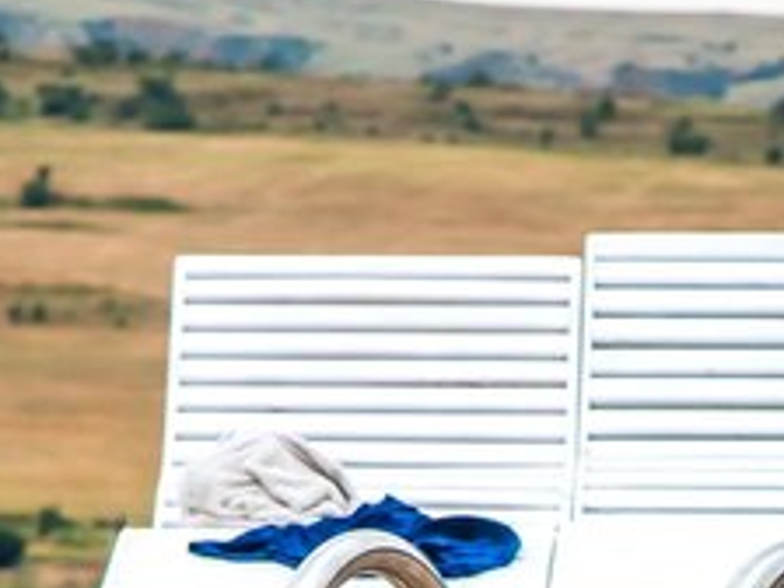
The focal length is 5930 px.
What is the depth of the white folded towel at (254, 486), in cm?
1197.2
